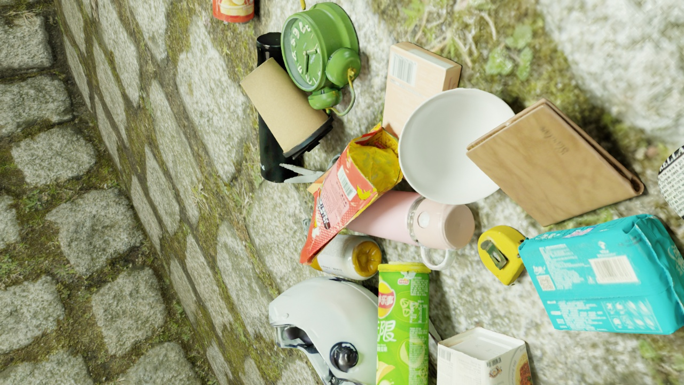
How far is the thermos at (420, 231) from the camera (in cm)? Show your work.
Edge pixels: (375, 201), (466, 245)
True size across the line of sight ≈ 12.9 cm
Size in pixels = √((466 − 375)² + (245 − 201)²) = 101 px
Focal length ≈ 490 px
Distance from the camera = focal length × true size ÷ size in pixels = 490 × 12.9 ÷ 101 = 62.6 cm
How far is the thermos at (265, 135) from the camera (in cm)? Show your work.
Edge pixels: (273, 32), (283, 182)
True size across the line of sight ≈ 25.1 cm
Size in pixels = √((283 − 273)² + (182 − 32)²) = 150 px
Distance from the camera = focal length × true size ÷ size in pixels = 490 × 25.1 ÷ 150 = 82.0 cm
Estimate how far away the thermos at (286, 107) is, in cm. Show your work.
Edge pixels: (256, 68), (316, 144)
True size across the line of sight ≈ 14.3 cm
Size in pixels = √((316 − 256)² + (144 − 68)²) = 97 px
Distance from the camera = focal length × true size ÷ size in pixels = 490 × 14.3 ÷ 97 = 72.2 cm
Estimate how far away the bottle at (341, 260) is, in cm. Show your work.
Edge pixels: (314, 256), (377, 271)
True size across the line of sight ≈ 10.6 cm
Size in pixels = √((377 − 314)² + (271 − 256)²) = 65 px
Distance from the camera = focal length × true size ÷ size in pixels = 490 × 10.6 ÷ 65 = 79.9 cm
